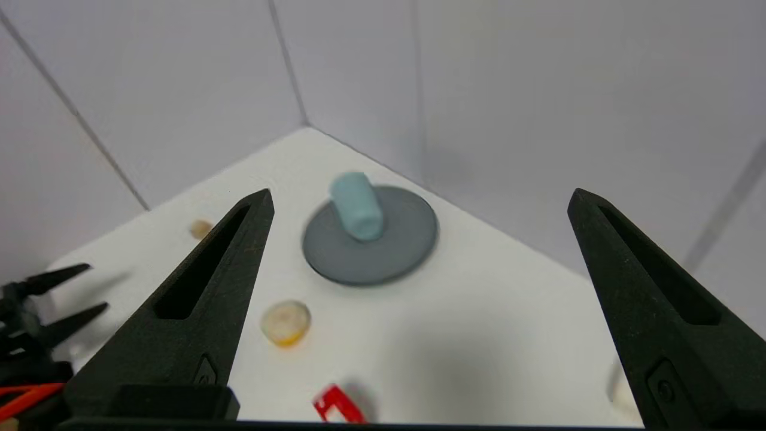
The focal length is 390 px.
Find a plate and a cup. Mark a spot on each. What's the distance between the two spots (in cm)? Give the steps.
Plate: pixel (407, 239), depth ≈ 66.5 cm
Cup: pixel (357, 206), depth ≈ 63.4 cm
Offset in the image plane ≈ 9.9 cm
Depth offset = 66.5 - 63.4 = 3.1 cm
Total distance = √(offset in the image plane² + depth offset²) = √(9.9² + 3.1²) = 10.4 cm
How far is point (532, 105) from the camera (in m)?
0.48
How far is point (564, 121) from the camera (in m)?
0.47
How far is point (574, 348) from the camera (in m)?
0.51
